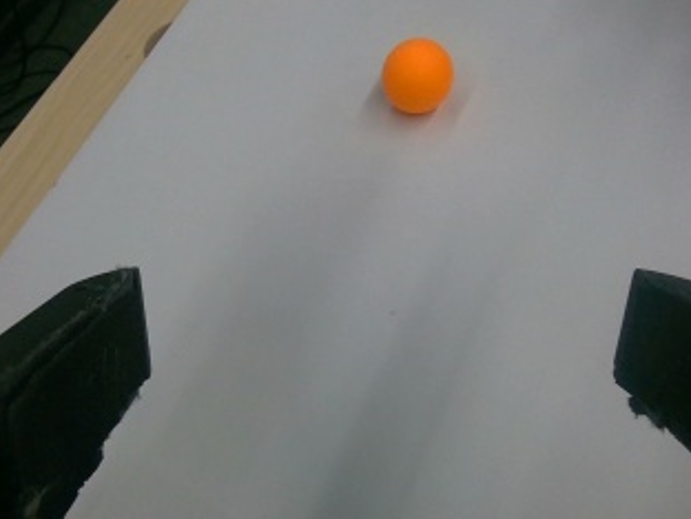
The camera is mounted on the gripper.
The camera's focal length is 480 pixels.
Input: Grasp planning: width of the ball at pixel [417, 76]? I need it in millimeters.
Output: 39
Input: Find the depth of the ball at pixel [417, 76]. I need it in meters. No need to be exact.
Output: 0.26
